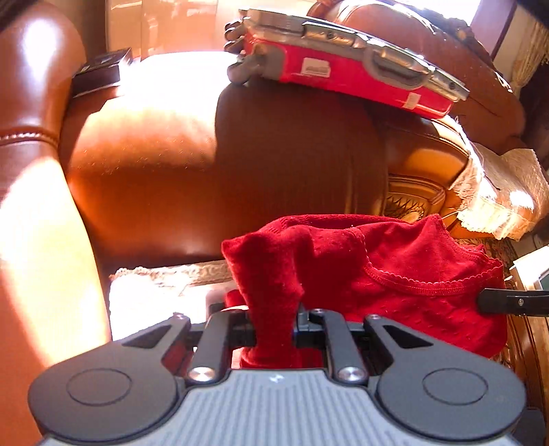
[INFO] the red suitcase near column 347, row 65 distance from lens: 33.0 cm.
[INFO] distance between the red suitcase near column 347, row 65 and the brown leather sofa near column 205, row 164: 27.4 cm.
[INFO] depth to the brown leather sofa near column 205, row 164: 31.9 cm.
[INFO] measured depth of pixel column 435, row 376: 5.2 cm.
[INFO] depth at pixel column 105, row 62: 28.6 cm.
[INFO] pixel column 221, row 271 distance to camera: 34.7 cm.
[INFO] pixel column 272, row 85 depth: 36.8 cm.
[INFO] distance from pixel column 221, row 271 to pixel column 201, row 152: 16.6 cm.
